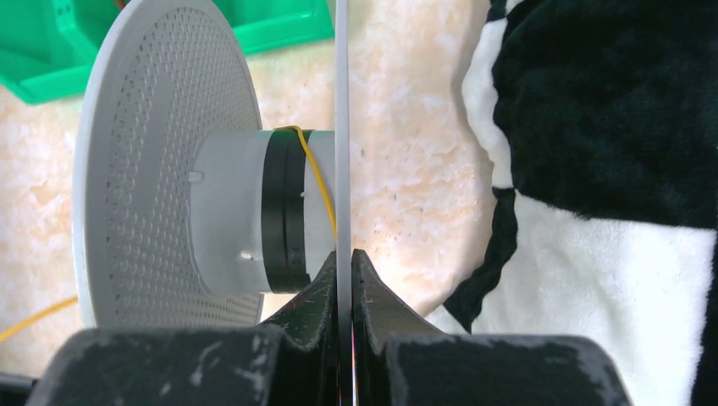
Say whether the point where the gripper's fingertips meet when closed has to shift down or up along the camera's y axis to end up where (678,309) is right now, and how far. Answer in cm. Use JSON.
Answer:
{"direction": "down", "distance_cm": 3.0}

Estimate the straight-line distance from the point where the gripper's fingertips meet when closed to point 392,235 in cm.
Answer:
23.3

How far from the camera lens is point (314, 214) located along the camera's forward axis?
0.481ft

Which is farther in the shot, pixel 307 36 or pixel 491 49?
pixel 307 36

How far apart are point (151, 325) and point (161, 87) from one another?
0.253ft

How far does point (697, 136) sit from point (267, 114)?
1.137 ft

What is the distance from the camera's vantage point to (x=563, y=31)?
21.2 cm

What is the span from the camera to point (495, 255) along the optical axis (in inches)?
13.04

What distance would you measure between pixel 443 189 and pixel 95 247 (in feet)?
1.035

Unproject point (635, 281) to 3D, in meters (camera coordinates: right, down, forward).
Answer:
(0.141, 0.039, 0.185)

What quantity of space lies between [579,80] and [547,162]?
5.0 cm

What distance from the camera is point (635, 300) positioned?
185mm

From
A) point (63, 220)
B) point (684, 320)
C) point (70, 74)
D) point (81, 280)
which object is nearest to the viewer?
point (81, 280)

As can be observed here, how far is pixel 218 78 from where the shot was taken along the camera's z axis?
0.164 metres

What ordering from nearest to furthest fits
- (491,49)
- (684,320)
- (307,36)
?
(684,320) → (491,49) → (307,36)

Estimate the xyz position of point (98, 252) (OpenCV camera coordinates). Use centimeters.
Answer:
(-6.5, 1.2, 9.1)

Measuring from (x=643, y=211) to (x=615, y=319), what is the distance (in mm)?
60

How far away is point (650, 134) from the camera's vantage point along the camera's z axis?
0.179 metres

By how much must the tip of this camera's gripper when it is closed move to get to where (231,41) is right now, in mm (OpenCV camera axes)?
(-58, -100, 28)

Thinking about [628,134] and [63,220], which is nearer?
[628,134]

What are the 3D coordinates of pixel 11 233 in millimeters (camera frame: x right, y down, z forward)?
(-446, 36, 464)

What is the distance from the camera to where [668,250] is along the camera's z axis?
0.580ft

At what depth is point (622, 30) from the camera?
0.182 metres

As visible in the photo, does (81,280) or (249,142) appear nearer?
(81,280)

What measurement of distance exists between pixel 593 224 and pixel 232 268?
0.186m

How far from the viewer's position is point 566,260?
220 millimetres

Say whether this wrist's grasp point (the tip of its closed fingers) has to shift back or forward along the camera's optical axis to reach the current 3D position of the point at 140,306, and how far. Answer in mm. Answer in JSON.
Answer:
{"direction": "back", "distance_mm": 41}
